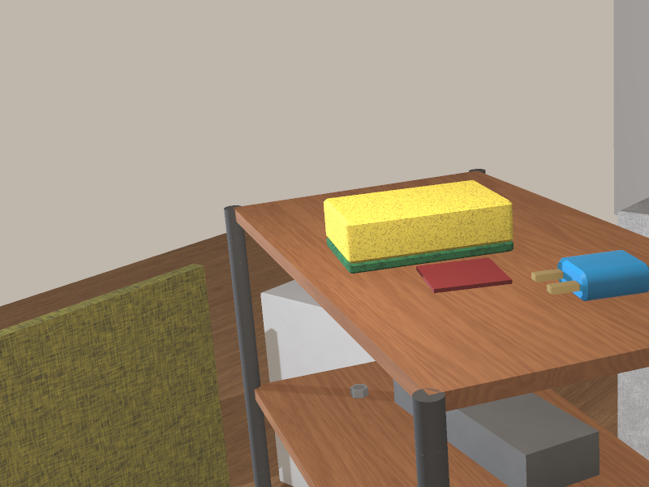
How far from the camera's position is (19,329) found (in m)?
1.094

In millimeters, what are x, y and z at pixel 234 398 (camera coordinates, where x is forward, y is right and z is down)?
(4011, -360, 624)

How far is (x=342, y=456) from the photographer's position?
2.320ft

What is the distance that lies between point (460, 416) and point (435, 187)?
0.528 ft

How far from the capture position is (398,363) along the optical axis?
0.469 meters

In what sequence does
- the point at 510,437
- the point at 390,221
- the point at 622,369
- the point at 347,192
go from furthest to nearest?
the point at 347,192, the point at 510,437, the point at 390,221, the point at 622,369

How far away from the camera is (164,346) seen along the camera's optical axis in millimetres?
1240

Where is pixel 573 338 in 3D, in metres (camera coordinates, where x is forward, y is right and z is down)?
(0.481, 0.120, 0.046)

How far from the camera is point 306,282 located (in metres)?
0.607

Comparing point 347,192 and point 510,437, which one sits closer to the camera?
point 510,437

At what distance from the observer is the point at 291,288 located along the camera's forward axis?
124.99 inches

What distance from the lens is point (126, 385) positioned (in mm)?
1207

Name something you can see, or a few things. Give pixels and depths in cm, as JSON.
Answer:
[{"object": "tile", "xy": [462, 275], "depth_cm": 57.8}, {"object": "block", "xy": [522, 440], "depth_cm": 64.3}]

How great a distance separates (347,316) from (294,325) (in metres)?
2.565

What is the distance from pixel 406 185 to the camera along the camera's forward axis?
2.692 feet

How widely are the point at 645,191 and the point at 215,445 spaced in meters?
4.999

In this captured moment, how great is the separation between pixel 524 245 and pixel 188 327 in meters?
0.706

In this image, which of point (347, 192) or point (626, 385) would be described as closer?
point (347, 192)
